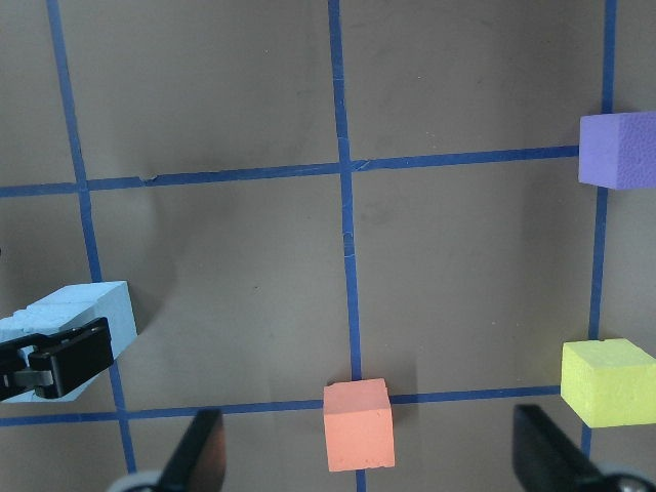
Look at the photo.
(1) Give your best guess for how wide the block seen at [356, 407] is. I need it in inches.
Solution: 2.3 in
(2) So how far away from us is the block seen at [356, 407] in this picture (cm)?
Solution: 43.3 cm
